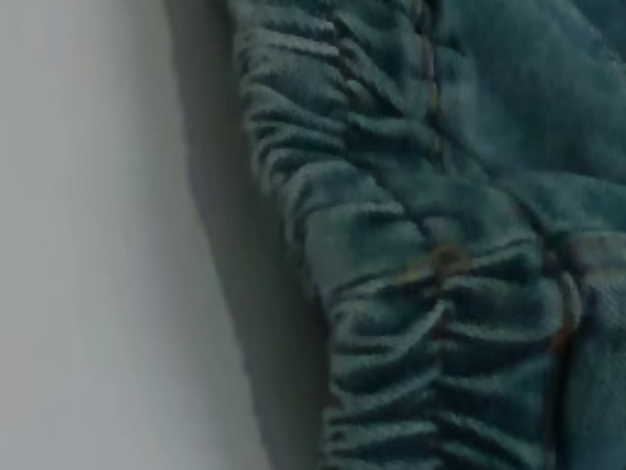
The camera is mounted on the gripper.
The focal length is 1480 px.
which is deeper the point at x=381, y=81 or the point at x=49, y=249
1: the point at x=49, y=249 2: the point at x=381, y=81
2
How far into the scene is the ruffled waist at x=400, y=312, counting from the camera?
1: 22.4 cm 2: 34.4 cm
1
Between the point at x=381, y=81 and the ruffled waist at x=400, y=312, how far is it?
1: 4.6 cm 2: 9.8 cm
1
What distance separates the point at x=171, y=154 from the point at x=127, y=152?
0.9 cm.
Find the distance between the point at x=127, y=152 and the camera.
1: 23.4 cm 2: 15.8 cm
1
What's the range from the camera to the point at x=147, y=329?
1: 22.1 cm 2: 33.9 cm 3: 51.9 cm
1
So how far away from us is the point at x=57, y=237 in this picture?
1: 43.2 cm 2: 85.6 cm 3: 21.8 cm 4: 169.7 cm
3
